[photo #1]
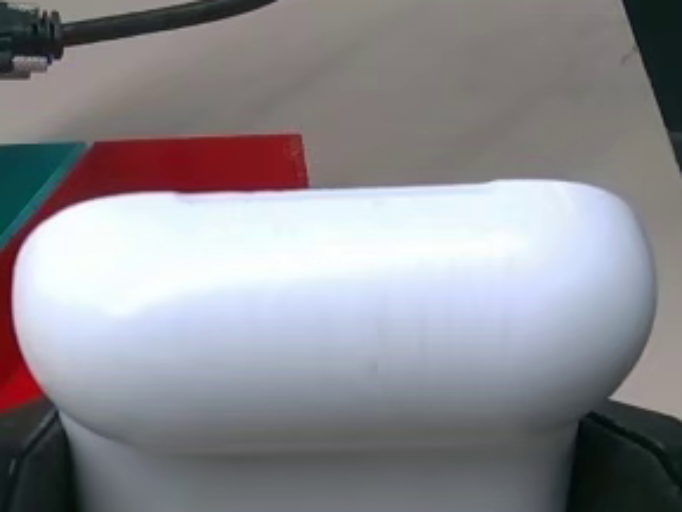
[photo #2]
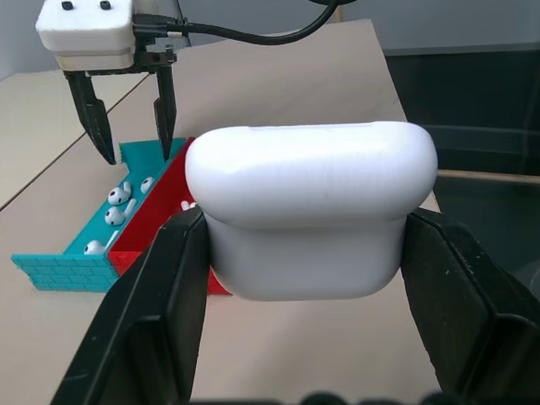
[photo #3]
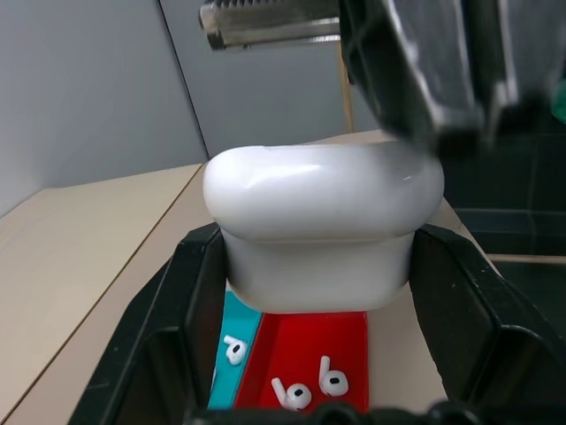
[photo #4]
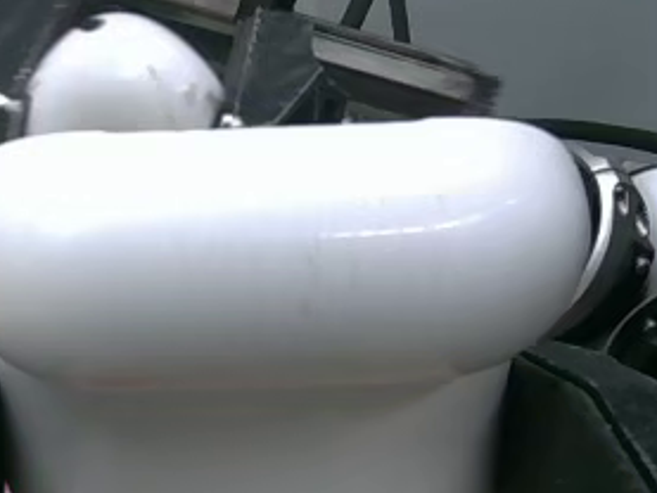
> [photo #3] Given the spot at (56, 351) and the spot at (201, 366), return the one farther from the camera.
the spot at (56, 351)
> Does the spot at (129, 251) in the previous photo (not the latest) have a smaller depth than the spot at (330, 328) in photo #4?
nope
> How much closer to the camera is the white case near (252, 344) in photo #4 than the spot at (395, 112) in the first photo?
29.6 cm
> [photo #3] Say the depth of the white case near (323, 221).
7.1 cm
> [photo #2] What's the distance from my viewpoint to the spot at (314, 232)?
8.4 cm
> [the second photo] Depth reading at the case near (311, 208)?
7.3 cm
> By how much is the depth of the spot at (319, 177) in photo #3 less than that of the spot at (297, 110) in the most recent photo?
3.3 cm
